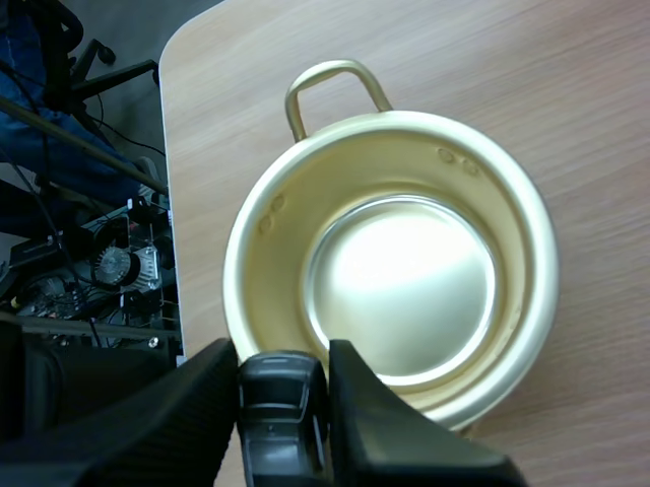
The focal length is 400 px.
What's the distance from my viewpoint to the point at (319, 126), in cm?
30.8 cm
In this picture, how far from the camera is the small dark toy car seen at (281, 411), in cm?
10.3 cm
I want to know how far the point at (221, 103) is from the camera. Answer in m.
0.352 m
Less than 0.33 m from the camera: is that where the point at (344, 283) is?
Yes
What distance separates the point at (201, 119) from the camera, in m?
0.357 m
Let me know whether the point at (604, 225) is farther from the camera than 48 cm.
No
